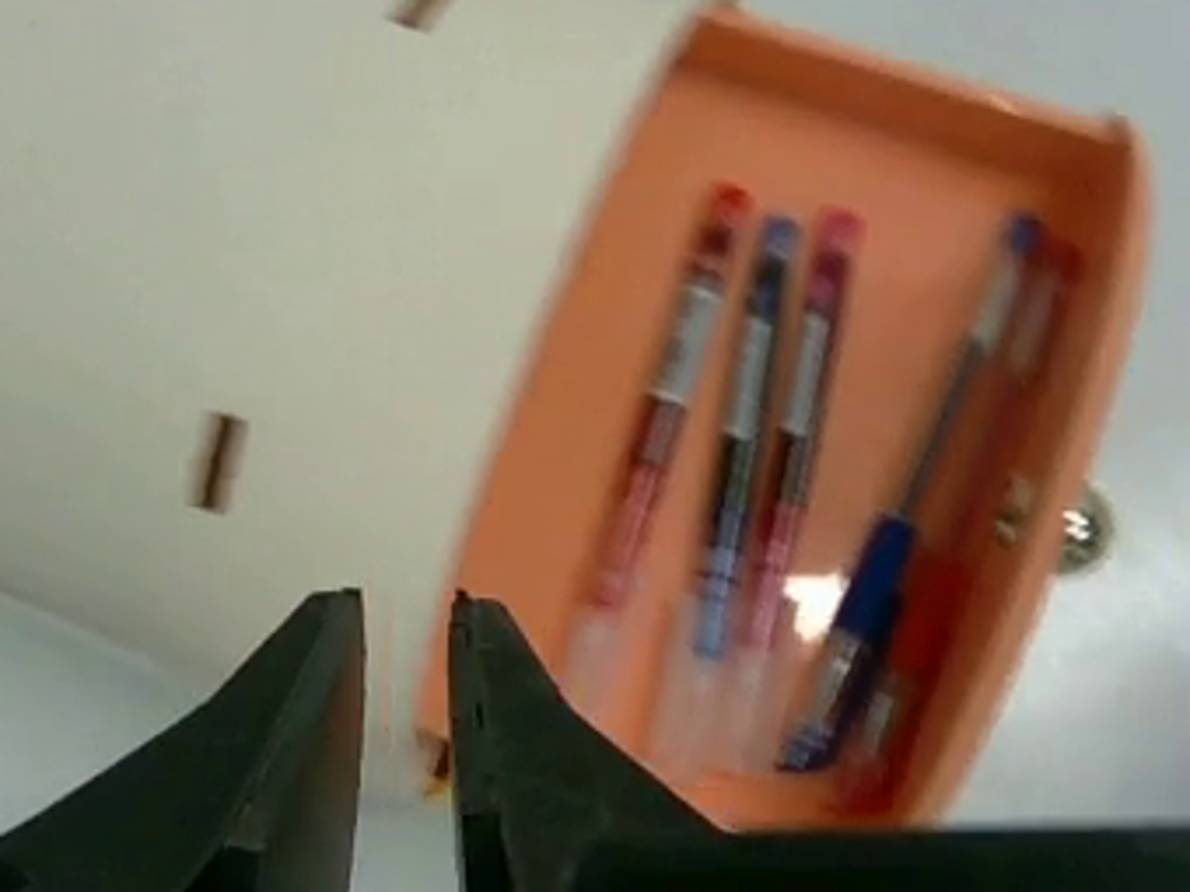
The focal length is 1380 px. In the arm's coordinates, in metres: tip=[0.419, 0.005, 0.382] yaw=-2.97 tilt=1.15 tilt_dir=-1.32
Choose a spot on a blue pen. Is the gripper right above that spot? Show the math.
Blue pen: at (852, 645)
Spot straight below the gripper: (613, 770)
Gap right in the image: about 0.068 m
Gap up in the image: about 0.020 m
Image right, in the arm's axes = (cos(yaw), sin(yaw)) = (cos(-2.97), sin(-2.97)) = (-0.985, -0.171)
Image up, in the arm's axes = (-sin(yaw), cos(yaw)) = (0.171, -0.985)
Move = gap right * image right + gap up * image up = 0.068 * (-0.985, -0.171) + 0.020 * (0.171, -0.985) = (-0.064, -0.031) m
New position = tip + move = (0.419, 0.005) + (-0.064, -0.031) = (0.355, -0.026) m
Distance to move = sqrt((-0.064)^2 + (-0.031)^2) = 0.071 m
Lined up (within 0.02 m)? 0.071 >= 0.02, so no
